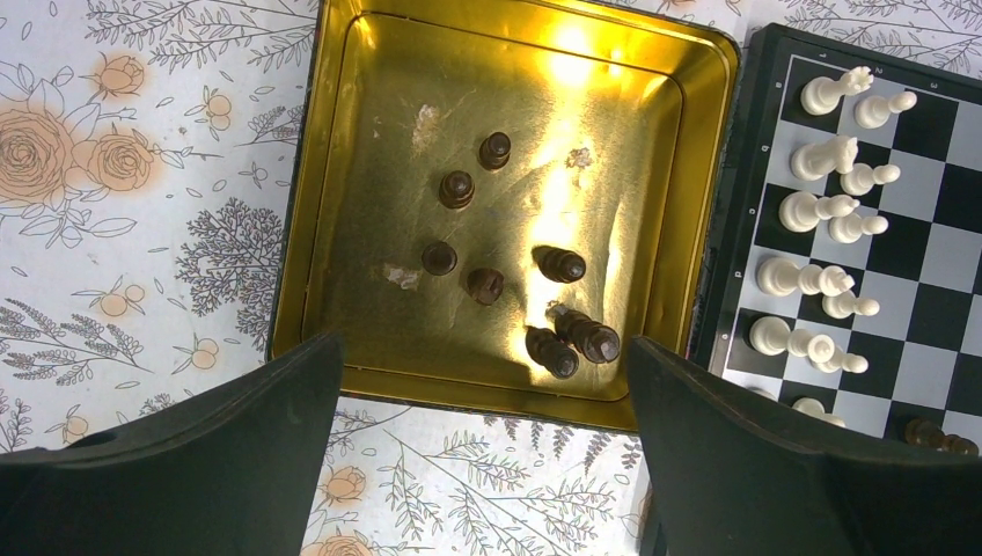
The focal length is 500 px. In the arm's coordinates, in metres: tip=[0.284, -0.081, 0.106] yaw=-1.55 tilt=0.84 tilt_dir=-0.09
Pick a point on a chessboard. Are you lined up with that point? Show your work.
Chessboard: at (916, 289)
Going straight down, the gripper lands at: (466, 315)
Offset right in the picture ≈ 0.232 m
Offset up in the picture ≈ 0.012 m
Picture right, in the arm's axes = (cos(yaw), sin(yaw)) = (cos(-1.55), sin(-1.55)) = (0.021, -1.000)
Picture up, in the arm's axes = (-sin(yaw), cos(yaw)) = (1.000, 0.021)
Move = offset right × picture right + offset up × picture up = 0.232 × (0.021, -1.000) + 0.012 × (1.000, 0.021) = (0.017, -0.232) m
Goal = tip + move = (0.284, -0.081) + (0.017, -0.232) = (0.301, -0.313) m
Length of the move = √(0.017² + (-0.232)²) = 0.233 m
Lined up (within 0.02 m)? 0.233 ≥ 0.02, so no
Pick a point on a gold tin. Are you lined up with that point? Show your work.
Gold tin: at (301, 232)
Going straight down, the gripper lands at: (466, 315)
Offset right in the picture ≈ -0.068 m
Offset up in the picture ≈ 0.037 m
Picture right, in the arm's axes = (cos(yaw), sin(yaw)) = (cos(-1.55), sin(-1.55)) = (0.021, -1.000)
Picture up, in the arm's axes = (-sin(yaw), cos(yaw)) = (1.000, 0.021)
Move = offset right × picture right + offset up × picture up = -0.068 × (0.021, -1.000) + 0.037 × (1.000, 0.021) = (0.036, 0.069) m
Goal = tip + move = (0.284, -0.081) + (0.036, 0.069) = (0.320, -0.012) m
Length of the move = √(0.036² + 0.069²) = 0.078 m
Lined up (within 0.02 m)? 0.078 ≥ 0.02, so no
